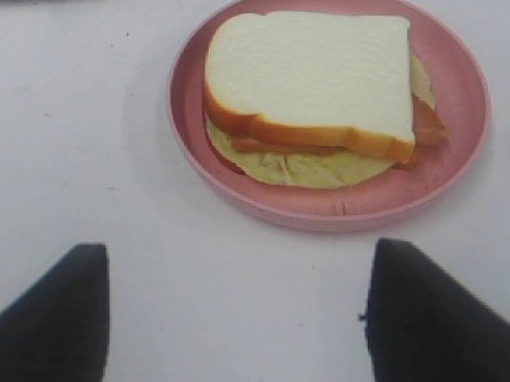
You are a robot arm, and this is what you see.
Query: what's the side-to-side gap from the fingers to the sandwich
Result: Should be 0.050 meters right.
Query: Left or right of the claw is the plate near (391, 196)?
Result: Right!
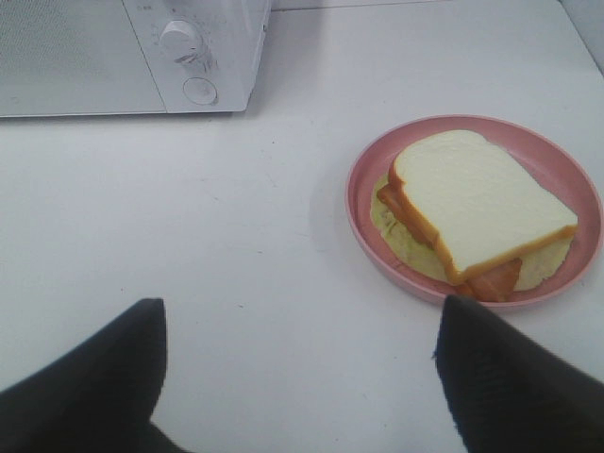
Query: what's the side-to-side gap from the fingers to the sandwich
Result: Should be 0.128 meters right.
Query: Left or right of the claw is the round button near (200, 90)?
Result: Left!
